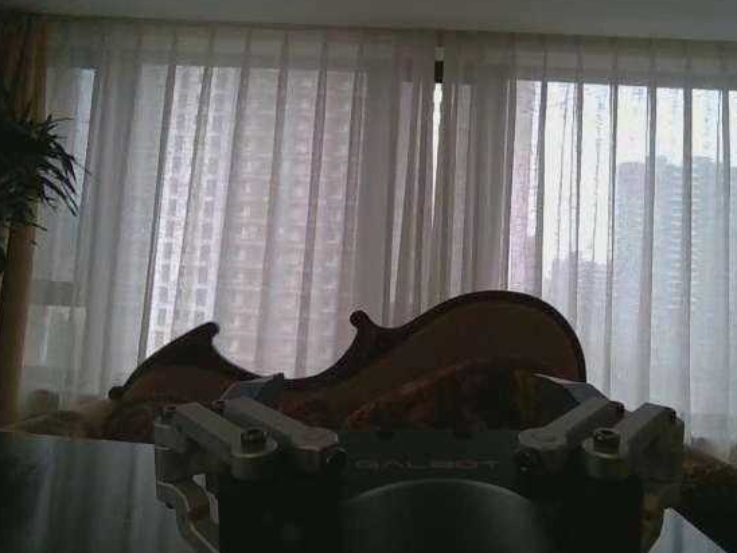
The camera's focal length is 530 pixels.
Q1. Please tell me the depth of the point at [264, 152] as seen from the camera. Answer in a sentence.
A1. The depth is 8.2 ft.

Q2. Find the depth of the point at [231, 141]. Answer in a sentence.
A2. The camera is 8.2 ft from the point at [231, 141].

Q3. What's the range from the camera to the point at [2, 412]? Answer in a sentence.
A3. That's 8.0 ft.

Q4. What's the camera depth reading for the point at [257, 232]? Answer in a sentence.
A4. The camera is 8.1 ft from the point at [257, 232].

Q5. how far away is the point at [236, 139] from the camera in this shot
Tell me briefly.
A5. Maybe 8.2 ft.

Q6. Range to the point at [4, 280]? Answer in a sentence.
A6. It's about 8.1 ft away.

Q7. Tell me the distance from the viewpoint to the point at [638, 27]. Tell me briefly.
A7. Somewhere near 6.9 ft.

